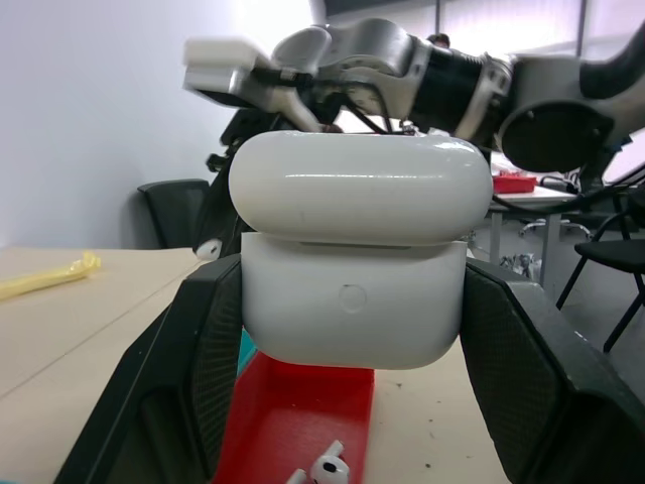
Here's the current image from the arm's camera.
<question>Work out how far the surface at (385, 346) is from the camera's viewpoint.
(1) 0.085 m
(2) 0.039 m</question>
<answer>(1) 0.085 m</answer>
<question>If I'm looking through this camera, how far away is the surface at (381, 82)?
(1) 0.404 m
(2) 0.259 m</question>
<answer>(2) 0.259 m</answer>
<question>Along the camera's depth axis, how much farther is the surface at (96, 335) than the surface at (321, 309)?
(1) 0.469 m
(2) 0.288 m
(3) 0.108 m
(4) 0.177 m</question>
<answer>(2) 0.288 m</answer>
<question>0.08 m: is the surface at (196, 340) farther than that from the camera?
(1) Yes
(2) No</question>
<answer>(2) No</answer>
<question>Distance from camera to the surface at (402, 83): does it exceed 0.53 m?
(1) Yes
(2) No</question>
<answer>(2) No</answer>
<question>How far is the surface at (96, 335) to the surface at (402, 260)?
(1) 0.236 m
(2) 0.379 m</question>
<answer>(2) 0.379 m</answer>
